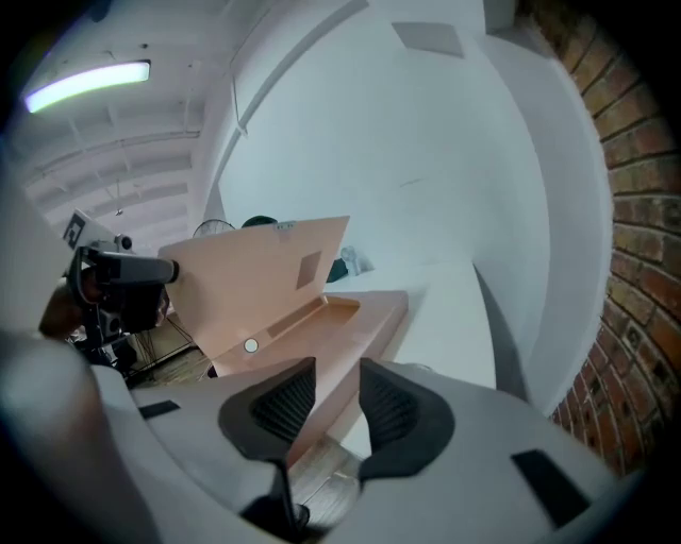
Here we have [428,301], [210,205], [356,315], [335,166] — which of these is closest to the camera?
[356,315]

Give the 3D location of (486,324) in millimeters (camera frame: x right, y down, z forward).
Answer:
(222, 74, 191)

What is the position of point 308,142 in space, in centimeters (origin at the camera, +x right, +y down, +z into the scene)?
(-16.9, -67.2, 66.0)

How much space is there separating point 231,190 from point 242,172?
14.26 inches

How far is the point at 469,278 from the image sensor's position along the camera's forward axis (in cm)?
34.4

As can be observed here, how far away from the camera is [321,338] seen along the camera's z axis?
28.7 centimetres

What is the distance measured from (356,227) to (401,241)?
0.205 metres

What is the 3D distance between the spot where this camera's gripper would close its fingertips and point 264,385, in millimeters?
53

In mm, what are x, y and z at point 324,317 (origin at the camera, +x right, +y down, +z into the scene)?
(-42, 97, 373)

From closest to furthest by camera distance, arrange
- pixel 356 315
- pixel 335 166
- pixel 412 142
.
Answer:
1. pixel 356 315
2. pixel 412 142
3. pixel 335 166

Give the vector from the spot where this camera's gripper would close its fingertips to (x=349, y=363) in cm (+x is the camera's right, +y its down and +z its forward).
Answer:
(1.6, 4.6, 6.2)

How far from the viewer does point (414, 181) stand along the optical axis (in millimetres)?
478

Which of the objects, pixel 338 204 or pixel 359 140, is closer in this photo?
pixel 359 140

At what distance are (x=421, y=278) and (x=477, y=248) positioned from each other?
0.739ft

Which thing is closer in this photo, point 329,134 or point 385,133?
point 385,133

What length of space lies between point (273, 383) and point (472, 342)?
0.240 metres

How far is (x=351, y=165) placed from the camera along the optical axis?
1.924ft

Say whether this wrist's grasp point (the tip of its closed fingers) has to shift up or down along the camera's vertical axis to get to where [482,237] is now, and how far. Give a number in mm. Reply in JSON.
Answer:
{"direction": "up", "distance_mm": 177}

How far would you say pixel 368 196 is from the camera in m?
0.597

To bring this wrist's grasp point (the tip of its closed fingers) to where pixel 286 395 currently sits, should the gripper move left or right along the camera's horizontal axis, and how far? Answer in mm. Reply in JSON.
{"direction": "left", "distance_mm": 21}

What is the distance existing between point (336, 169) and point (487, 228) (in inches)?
24.71

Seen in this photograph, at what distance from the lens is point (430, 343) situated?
20.6 cm

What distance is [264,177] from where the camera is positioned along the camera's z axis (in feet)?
3.129

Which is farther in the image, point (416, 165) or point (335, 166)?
point (335, 166)

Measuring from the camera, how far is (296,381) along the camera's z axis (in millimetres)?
77

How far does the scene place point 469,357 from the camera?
0.508ft

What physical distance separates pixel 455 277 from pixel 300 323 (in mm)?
421
